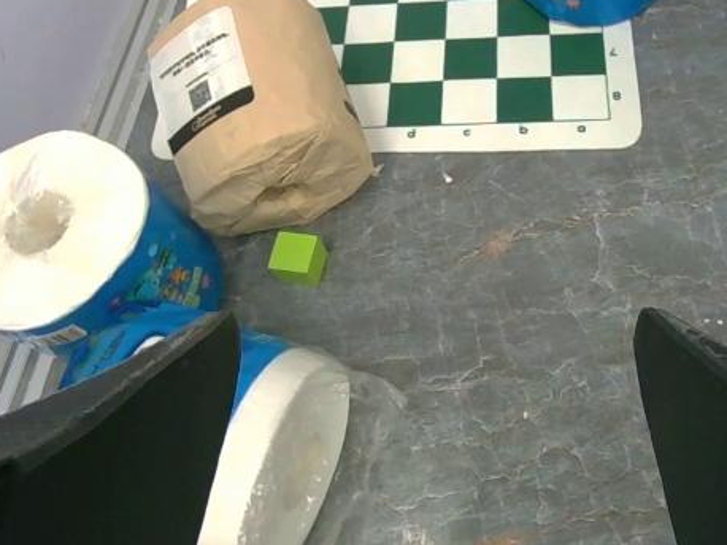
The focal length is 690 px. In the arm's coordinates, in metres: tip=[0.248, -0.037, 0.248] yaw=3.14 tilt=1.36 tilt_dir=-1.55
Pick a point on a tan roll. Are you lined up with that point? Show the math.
Tan roll: pixel (259, 123)
Where the gripper would land if it went straight down: (491, 486)
Offset right in the picture ~ -0.109 m
Offset up in the picture ~ 0.169 m
Picture right, in the arm's axes = (cos(yaw), sin(yaw)) = (cos(3.14), sin(3.14)) = (-1.000, 0.002)
Picture up, in the arm's axes = (-sin(yaw), cos(yaw)) = (-0.002, -1.000)
Move = offset right * picture right + offset up * picture up = -0.109 * (-1.000, 0.002) + 0.169 * (-0.002, -1.000) = (0.109, -0.169) m
New position = tip + move = (0.248, -0.037) + (0.109, -0.169) = (0.357, -0.206) m
Length of the move = sqrt(0.109**2 + (-0.169)**2) = 0.201 m
Lined up (within 0.02 m)? 0.201 >= 0.02, so no
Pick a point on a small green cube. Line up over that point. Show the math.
Small green cube: pixel (297, 261)
Where the gripper would land if it went straight down: (491, 486)
Offset right in the picture ~ -0.107 m
Offset up in the picture ~ 0.125 m
Picture right, in the arm's axes = (cos(yaw), sin(yaw)) = (cos(3.14), sin(3.14)) = (-1.000, 0.002)
Picture up, in the arm's axes = (-sin(yaw), cos(yaw)) = (-0.002, -1.000)
Move = offset right * picture right + offset up * picture up = -0.107 * (-1.000, 0.002) + 0.125 * (-0.002, -1.000) = (0.107, -0.125) m
New position = tip + move = (0.248, -0.037) + (0.107, -0.125) = (0.355, -0.162) m
Length of the move = sqrt(0.107**2 + (-0.125)**2) = 0.165 m
Lined up to begin with (within 0.02 m)? 0.165 >= 0.02, so no
